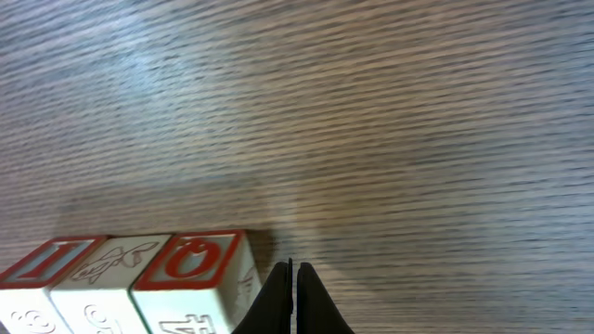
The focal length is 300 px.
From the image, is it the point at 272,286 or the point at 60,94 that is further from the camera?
the point at 60,94

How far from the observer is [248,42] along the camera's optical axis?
0.284ft

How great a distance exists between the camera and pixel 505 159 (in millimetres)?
90

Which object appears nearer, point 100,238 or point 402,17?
point 402,17

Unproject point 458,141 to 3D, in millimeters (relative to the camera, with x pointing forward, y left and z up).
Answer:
(90, -49, 7)

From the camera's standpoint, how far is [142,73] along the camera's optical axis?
0.309 ft

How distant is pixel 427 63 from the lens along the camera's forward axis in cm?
8.3

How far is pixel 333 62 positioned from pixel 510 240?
0.084 metres

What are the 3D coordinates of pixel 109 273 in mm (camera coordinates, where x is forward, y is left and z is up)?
(100, 62, -36)

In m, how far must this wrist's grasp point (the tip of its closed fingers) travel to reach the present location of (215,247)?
0.030

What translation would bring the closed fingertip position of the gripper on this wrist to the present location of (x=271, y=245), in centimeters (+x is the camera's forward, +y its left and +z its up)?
(2.0, 0.8, 0.5)

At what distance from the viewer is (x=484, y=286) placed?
0.109 m

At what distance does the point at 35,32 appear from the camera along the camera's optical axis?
0.308 feet

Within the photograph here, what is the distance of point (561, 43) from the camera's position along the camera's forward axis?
0.076 metres

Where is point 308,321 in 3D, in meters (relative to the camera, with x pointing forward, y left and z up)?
(0.060, -0.003, -0.031)

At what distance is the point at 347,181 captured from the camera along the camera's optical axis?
0.100m

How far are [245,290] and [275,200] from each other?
0.033 meters

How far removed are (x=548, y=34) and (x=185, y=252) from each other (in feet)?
0.408

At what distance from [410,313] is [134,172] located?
0.119 m

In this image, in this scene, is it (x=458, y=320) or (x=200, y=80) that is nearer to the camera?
(x=200, y=80)

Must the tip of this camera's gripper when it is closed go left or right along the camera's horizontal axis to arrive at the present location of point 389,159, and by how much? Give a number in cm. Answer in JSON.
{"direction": "right", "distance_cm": 3.0}

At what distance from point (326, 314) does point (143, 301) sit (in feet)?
0.205

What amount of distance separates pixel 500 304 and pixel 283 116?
0.107 m

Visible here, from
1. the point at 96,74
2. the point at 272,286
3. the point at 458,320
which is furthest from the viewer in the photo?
the point at 458,320

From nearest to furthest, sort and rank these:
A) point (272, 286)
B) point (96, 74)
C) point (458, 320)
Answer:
point (272, 286) < point (96, 74) < point (458, 320)

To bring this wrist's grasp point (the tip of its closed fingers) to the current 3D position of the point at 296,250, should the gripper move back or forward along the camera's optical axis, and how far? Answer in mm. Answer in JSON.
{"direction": "forward", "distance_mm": 19}

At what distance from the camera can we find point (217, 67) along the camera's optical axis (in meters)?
0.090
